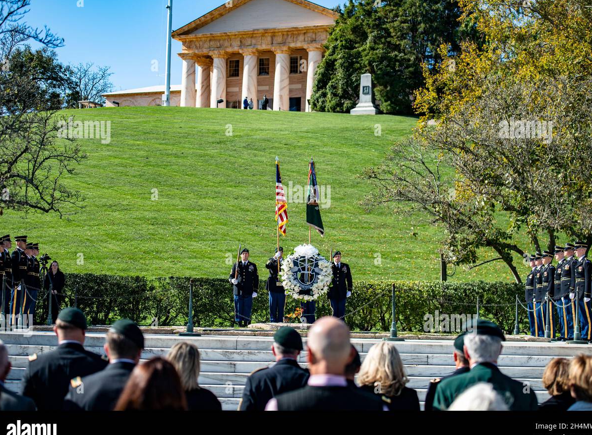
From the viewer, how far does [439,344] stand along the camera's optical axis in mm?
12327

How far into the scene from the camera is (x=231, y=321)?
18.1m

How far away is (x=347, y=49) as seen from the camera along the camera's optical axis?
55.9 metres

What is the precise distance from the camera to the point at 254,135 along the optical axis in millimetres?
42851

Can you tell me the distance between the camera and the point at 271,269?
17.5 metres

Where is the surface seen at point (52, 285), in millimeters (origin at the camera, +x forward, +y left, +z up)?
(17841, 6424, -1801)

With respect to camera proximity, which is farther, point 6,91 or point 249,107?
point 249,107

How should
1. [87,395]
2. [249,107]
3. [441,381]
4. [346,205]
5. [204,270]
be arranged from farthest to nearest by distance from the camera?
[249,107]
[346,205]
[204,270]
[441,381]
[87,395]

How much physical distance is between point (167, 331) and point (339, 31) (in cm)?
4672

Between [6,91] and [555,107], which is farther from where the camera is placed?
[555,107]

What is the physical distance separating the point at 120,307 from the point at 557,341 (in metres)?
11.0

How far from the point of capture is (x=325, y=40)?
66.5 m

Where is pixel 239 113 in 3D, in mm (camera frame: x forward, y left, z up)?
(52875, 4418, 8196)

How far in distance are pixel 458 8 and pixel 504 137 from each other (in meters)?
38.5

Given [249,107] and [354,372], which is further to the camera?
[249,107]

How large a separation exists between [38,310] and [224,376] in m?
9.06

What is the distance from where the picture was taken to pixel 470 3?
88.1ft

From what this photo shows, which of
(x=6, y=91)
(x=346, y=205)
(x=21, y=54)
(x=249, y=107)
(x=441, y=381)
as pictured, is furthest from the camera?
(x=249, y=107)

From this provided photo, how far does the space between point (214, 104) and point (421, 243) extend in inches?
1768

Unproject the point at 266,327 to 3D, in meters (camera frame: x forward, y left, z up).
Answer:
(15.40, 0.69, -2.51)

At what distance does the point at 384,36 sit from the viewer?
5502cm

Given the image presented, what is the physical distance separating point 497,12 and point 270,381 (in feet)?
80.0

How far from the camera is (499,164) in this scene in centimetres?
2054
